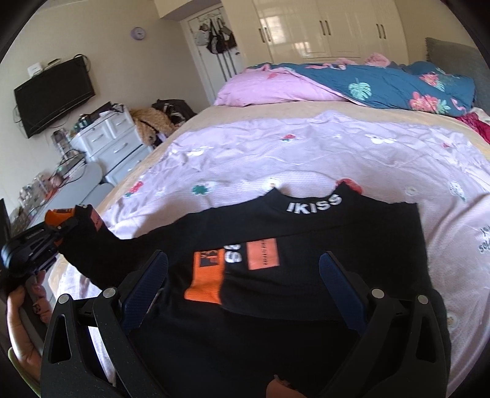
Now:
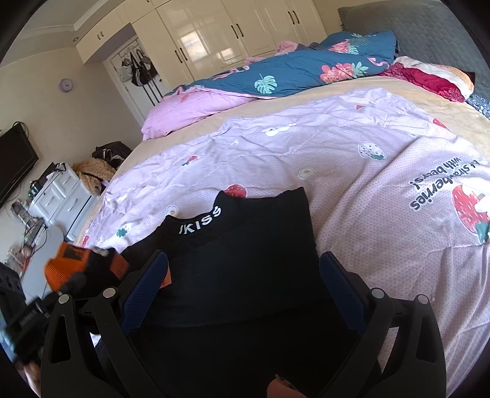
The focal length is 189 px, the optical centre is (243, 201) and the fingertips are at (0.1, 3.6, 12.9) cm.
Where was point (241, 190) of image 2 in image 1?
[356, 186]
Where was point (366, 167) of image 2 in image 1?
[456, 203]
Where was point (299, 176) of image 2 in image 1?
[406, 192]
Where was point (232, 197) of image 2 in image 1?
[351, 190]
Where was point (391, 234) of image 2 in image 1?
[466, 265]
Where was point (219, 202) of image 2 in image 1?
[338, 191]
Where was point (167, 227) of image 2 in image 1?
[273, 200]
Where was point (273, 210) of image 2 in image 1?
[393, 216]
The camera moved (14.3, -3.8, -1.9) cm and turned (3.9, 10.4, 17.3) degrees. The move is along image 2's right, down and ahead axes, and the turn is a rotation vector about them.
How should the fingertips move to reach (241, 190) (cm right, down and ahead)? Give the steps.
Match in image 1: (356, 186)
Lens distortion: too large to triangulate
Depth ≈ 36.0 cm
Right of the camera ≈ -0.5 cm
Down from the camera ≈ -2.0 cm
From the fingertips = (right, down, depth) − fingertips = (-0.5, -2.0, 36.0) − (0.1, 3.6, 12.9) = (-0.6, -5.6, 23.1) cm
Is that point where the fingertips would close? no
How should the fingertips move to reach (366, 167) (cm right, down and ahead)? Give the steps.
Match in image 1: (456, 203)
Lens distortion: too large to triangulate
Depth ≈ 26.9 cm
Right of the camera ≈ 20.9 cm
Down from the camera ≈ -5.8 cm
From the fingertips = (right, down, depth) − fingertips = (20.9, -5.8, 26.9) − (0.1, 3.6, 12.9) = (20.8, -9.4, 14.0) cm
Is that point where the fingertips would close? no
